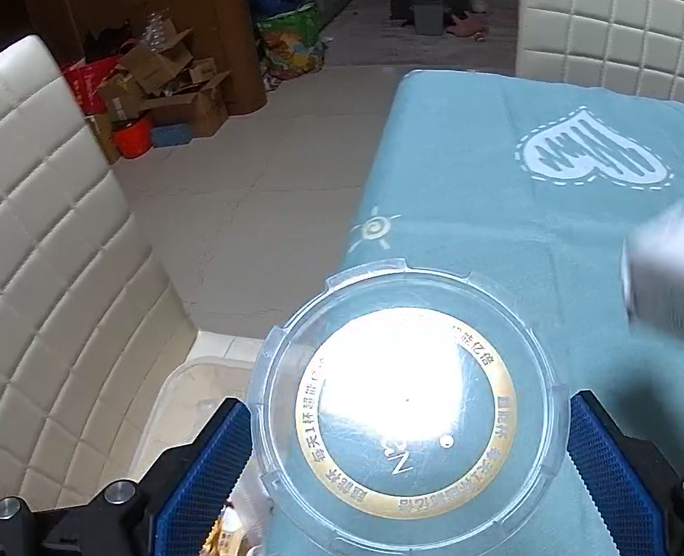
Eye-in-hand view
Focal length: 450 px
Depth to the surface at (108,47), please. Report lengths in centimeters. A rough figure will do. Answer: 177cm.
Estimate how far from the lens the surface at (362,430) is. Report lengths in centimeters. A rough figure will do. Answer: 10cm.
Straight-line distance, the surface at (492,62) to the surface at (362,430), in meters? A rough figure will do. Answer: 2.72m.
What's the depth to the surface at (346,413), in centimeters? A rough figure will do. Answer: 11cm.
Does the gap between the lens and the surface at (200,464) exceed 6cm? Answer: Yes.
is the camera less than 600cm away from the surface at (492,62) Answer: Yes.
